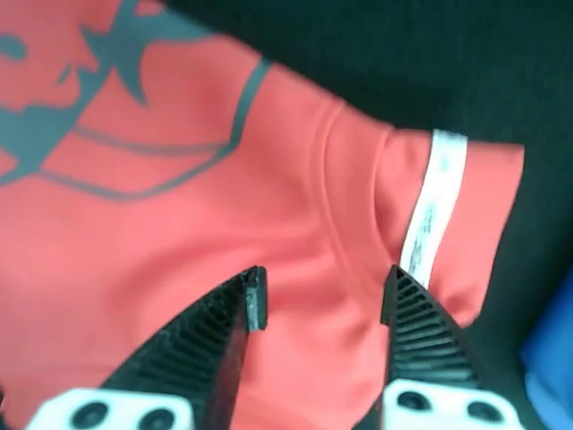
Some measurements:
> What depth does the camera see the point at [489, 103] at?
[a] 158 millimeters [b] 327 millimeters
[a]
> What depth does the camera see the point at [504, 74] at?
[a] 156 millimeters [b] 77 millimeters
[a]
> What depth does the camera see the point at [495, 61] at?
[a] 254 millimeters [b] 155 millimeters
[b]
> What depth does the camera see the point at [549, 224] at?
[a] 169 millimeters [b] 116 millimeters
[a]
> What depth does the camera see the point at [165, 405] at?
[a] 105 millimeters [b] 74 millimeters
[b]
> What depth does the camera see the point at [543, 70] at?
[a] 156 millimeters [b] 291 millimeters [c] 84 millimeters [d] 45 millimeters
[a]
